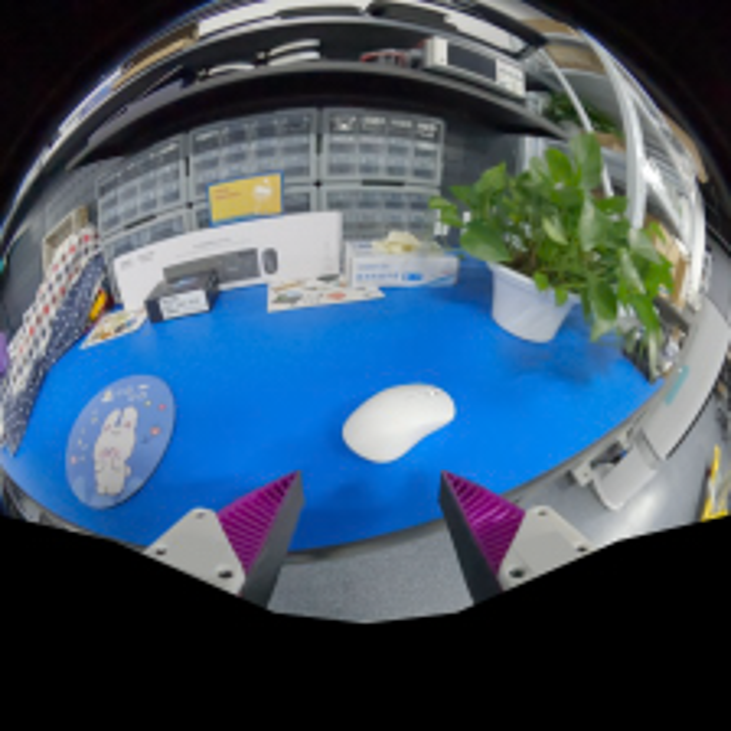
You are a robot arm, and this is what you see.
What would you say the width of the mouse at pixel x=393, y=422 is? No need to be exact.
61 mm
